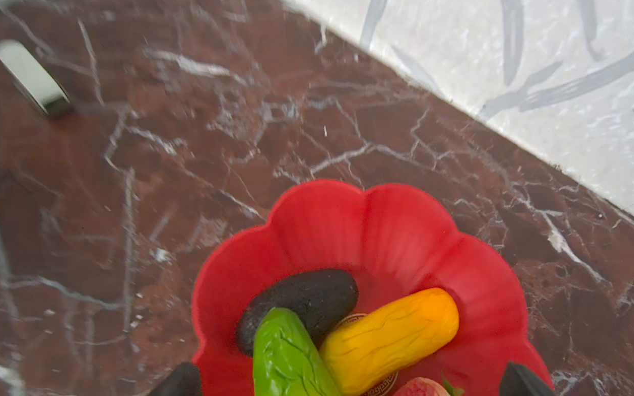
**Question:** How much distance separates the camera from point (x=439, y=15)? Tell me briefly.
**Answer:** It's 0.422 m away.

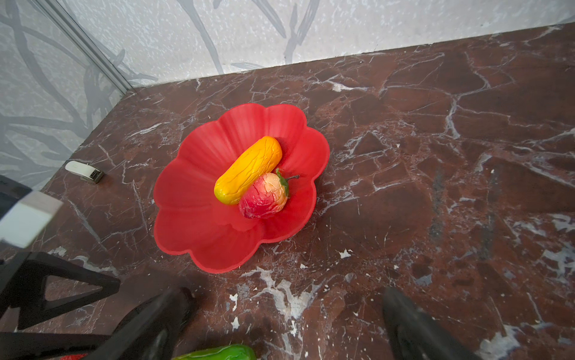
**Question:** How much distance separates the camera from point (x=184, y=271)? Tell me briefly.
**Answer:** It's 0.276 m away.

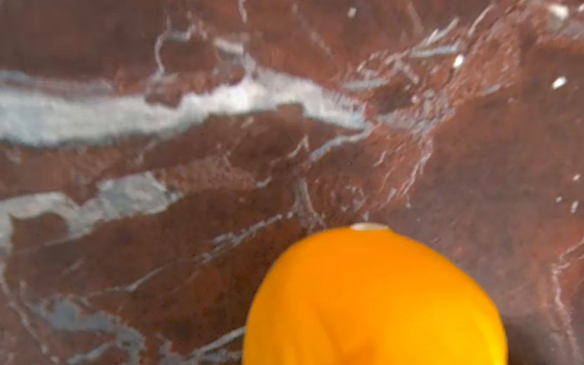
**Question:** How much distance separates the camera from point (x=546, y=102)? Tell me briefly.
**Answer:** It's 0.121 m away.

